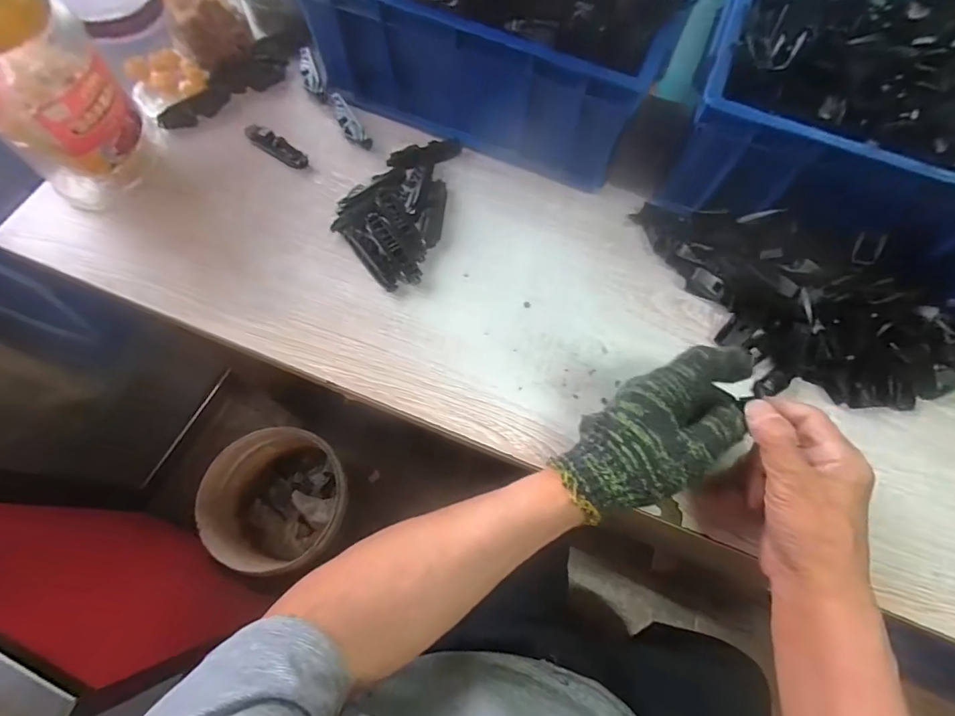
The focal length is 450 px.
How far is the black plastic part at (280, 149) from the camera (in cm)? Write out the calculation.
Edge pixels: (246, 127), (308, 167)
Actual span ≈ 7.6 cm
Span in the image = √((308 - 246)² + (167 - 127)²) = 74 px
Depth = focal length · actual span / span in the image = 450 · 7.6 / 74 = 46.2 cm
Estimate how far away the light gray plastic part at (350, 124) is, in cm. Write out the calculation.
Edge pixels: (330, 92), (367, 150)
Actual span ≈ 7.4 cm
Span in the image = √((367 - 330)² + (150 - 92)²) = 69 px
Depth = focal length · actual span / span in the image = 450 · 7.4 / 69 = 48.3 cm
